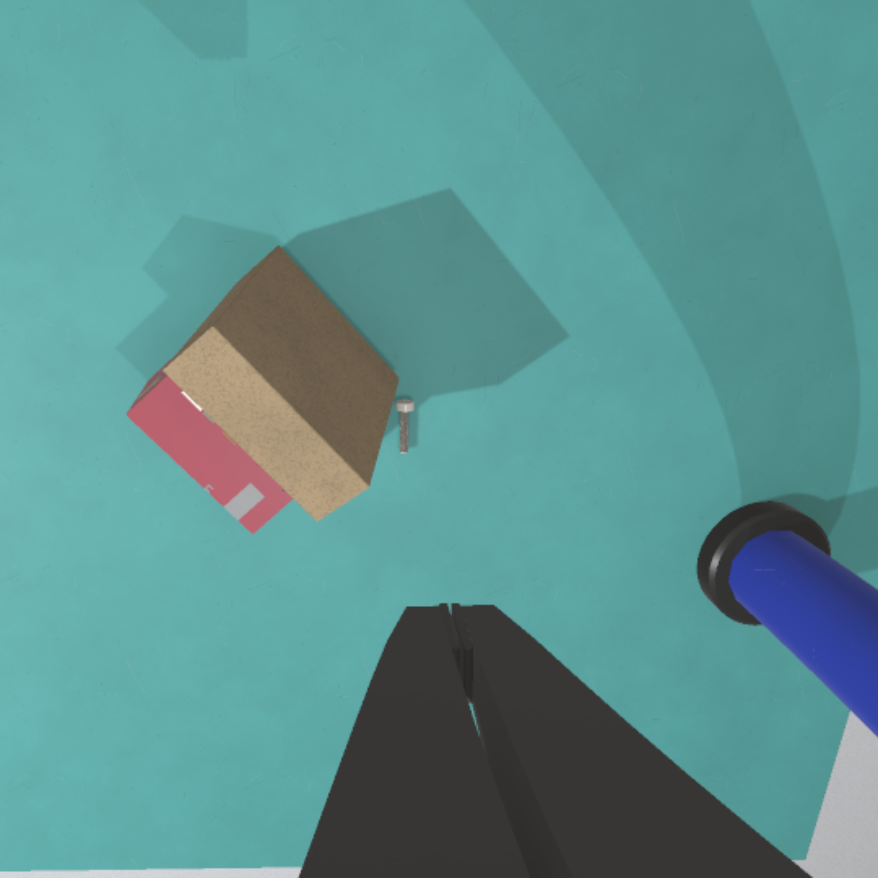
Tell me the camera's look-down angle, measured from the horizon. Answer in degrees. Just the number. 69
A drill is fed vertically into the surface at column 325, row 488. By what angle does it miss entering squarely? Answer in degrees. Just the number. 20
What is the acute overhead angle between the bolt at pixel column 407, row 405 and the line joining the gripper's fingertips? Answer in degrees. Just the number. 89
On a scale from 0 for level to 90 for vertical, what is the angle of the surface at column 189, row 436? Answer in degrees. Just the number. 0
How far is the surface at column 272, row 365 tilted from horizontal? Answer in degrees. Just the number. 70
